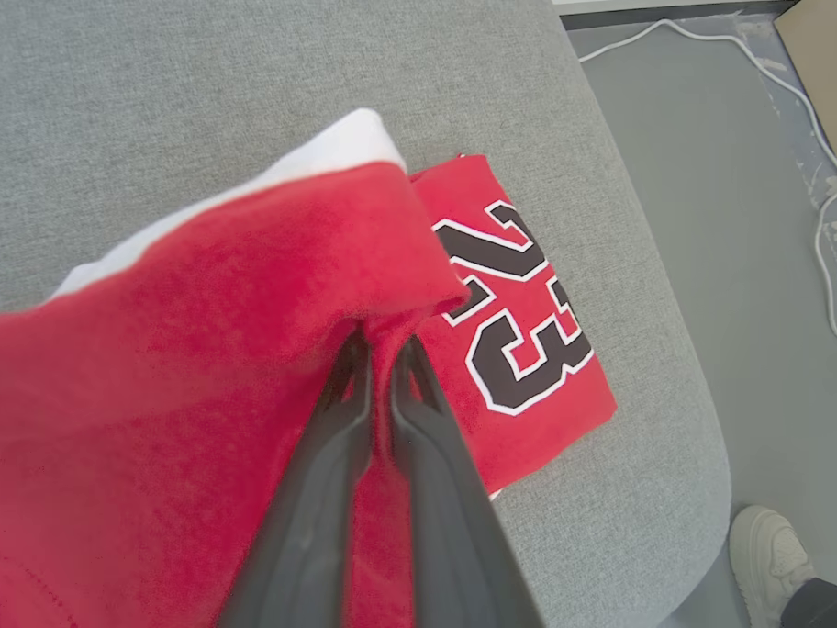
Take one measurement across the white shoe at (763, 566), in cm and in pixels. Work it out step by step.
Real span ≈ 10.0 cm
Edge pixels: (735, 576), (805, 552)
Apparent span = sqrt((805 - 735)^2 + (576 - 552)^2) = 74 px
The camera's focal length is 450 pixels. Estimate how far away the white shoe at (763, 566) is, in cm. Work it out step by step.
Distance from the camera = focal length * real span / apparent span = 450 * 10.0 / 74 = 60.8 cm
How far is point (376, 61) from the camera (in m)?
0.23
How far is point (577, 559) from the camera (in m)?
0.21
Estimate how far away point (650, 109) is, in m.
0.72
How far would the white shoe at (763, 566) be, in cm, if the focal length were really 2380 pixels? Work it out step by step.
Distance from the camera = focal length * real span / apparent span = 2380 * 10.0 / 74 = 321.6 cm
